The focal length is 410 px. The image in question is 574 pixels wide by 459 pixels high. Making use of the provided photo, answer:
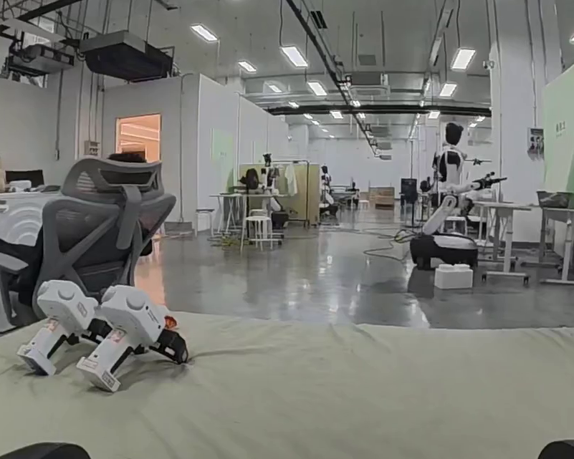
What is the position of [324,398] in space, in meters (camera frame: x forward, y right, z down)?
(0.642, 0.061, 0.285)

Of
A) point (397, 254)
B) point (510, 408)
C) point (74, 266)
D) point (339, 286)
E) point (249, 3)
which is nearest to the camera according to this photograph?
point (510, 408)

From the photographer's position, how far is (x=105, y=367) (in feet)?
2.159

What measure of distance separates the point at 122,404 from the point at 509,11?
269.48 inches

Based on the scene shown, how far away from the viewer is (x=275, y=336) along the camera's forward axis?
0.948 meters

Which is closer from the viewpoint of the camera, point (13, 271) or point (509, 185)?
point (13, 271)

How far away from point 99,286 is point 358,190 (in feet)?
20.349

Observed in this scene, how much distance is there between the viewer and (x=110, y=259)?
4.541 ft

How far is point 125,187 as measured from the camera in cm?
121.4

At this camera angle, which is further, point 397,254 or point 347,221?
point 347,221

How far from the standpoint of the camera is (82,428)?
0.516 m

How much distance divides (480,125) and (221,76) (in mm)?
4971

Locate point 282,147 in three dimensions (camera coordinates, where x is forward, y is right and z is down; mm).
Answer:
(7565, -90, -1556)

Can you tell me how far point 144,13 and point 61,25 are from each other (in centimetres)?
156.5

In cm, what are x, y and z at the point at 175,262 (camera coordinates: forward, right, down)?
(474.3, -133.2, 38.6)

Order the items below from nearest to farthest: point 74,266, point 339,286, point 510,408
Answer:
point 510,408 < point 74,266 < point 339,286

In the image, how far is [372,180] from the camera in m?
7.201

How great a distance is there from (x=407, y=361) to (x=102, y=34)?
7.105 metres

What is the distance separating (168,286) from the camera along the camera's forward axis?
3.646 meters

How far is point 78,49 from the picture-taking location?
6.030 m

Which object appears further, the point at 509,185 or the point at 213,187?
the point at 213,187

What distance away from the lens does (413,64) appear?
23.851 feet

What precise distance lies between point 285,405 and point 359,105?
722.0 cm
